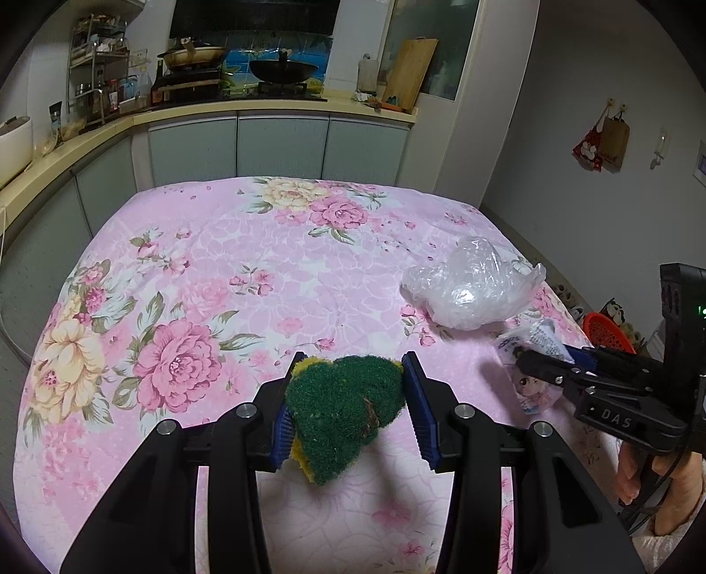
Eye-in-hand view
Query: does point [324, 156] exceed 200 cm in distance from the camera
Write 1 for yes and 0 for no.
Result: 0
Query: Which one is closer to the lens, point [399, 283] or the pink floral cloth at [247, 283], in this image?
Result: The closer one is the pink floral cloth at [247, 283].
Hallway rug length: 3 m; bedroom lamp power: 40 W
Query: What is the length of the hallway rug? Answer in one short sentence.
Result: The hallway rug is 3 m long.
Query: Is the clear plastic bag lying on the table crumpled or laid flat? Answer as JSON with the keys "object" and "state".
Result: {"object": "clear plastic bag", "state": "crumpled"}
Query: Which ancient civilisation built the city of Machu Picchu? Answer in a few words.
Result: The Inca
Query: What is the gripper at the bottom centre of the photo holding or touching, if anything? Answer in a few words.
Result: A green and yellow sponge
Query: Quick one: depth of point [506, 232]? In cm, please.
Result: 214.9 cm from the camera.
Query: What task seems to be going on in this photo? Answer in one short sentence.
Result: Grippers seem to be picking up or tidying items on a table.
